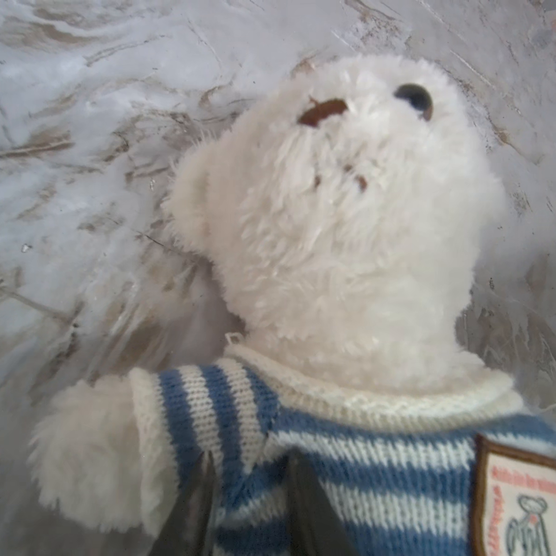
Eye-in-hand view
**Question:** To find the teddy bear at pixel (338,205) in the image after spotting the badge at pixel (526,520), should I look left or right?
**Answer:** left

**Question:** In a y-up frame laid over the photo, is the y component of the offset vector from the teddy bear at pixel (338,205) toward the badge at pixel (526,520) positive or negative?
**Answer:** negative

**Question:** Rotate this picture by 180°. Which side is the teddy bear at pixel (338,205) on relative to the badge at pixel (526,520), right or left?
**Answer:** right

